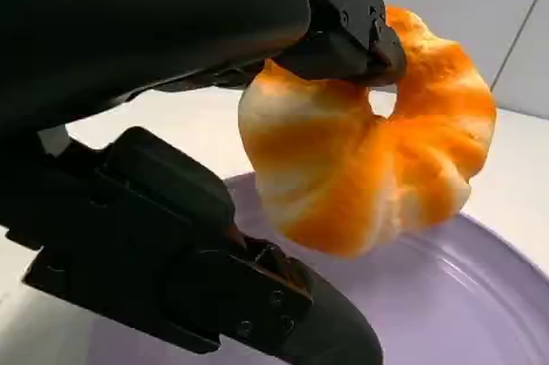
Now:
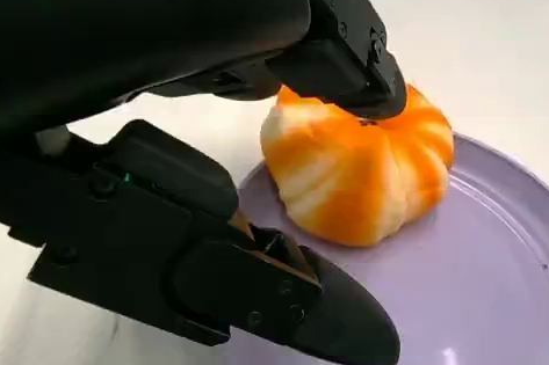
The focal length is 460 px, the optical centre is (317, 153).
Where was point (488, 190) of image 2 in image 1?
[476, 274]
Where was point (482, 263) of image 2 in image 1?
[462, 351]
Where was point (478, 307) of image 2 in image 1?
out of view
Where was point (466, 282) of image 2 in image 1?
out of view
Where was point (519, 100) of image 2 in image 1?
[520, 206]
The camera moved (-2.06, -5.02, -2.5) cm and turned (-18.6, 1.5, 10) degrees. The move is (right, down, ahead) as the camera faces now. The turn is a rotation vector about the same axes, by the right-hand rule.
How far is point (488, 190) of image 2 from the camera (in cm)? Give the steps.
Same point in image 1: (476, 274)
Lens distortion: small
Without the rotation = (476, 274) rotated by (18.6, -1.5, -10) degrees = (464, 95)
Shift in y = 95 − 190 = -95 px
Pixels from centre = 95 − 153 = -58 px
Depth = (focal length × move down − pixels from centre × move ahead) ÷ shift = (460 × (-5.02) − (-58) × (-2.5)) ÷ (-95) = (-2309.2 − 145) ÷ (-95) = -2454.2 ÷ (-95) = 25.8 cm
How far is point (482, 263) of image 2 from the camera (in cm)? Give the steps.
Same point in image 1: (462, 351)
Lens distortion: small
Without the rotation = (462, 351) rotated by (18.6, -1.5, -10) degrees = (456, 166)
Shift in y = 166 − 263 = -97 px
Pixels from centre = 166 − 153 = 13 px
Depth = (focal length × move down − pixels from centre × move ahead) ÷ shift = (460 × (-5.02) − 13 × (-2.5)) ÷ (-97) = (-2309.2 − (-32.5)) ÷ (-97) = -2276.7 ÷ (-97) = 23.5 cm
